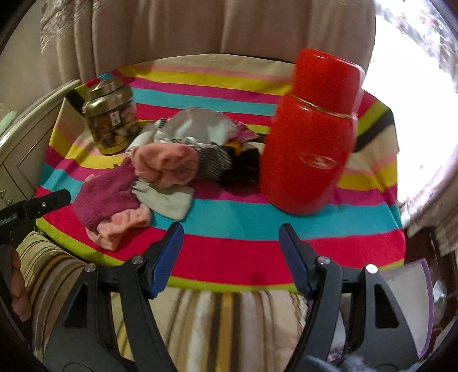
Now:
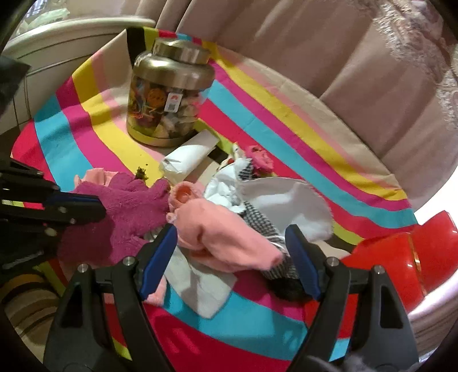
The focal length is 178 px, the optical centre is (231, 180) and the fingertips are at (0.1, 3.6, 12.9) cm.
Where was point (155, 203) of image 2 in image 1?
[125, 168]
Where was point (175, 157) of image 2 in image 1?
[132, 146]
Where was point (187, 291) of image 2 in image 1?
[162, 208]
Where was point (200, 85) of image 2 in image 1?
[125, 98]
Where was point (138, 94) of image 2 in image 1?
[95, 127]
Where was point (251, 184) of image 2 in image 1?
[169, 128]
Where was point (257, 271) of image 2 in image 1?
[204, 177]
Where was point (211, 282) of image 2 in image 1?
[176, 196]
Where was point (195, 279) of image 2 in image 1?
[165, 198]
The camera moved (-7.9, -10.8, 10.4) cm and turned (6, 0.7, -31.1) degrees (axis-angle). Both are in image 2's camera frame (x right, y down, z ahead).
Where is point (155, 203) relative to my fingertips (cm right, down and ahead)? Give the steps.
Match in image 1: (125, 168)
Lens distortion: too large to triangulate
Depth ≈ 16.5 cm
Right of the camera ≈ -7.6 cm
Down from the camera ≈ 2.3 cm
From the fingertips = (right, down, depth) - fingertips = (-7.6, 2.3, 16.5) - (0.1, 3.6, 12.9) = (-7.7, -1.3, 3.6) cm
If I closed now, would that point be between the fingertips? no
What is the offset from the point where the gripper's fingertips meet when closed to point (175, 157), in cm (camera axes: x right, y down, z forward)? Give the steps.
Match in image 1: (132, 146)
Lens distortion: too large to triangulate
Depth ≈ 23.6 cm
Right of the camera ≈ -7.7 cm
Down from the camera ≈ -3.1 cm
From the fingertips = (right, down, depth) - fingertips = (-7.7, -3.1, 23.6) - (0.1, 3.6, 12.9) = (-7.8, -6.7, 10.7) cm
If I closed now, would that point be between the fingertips? no
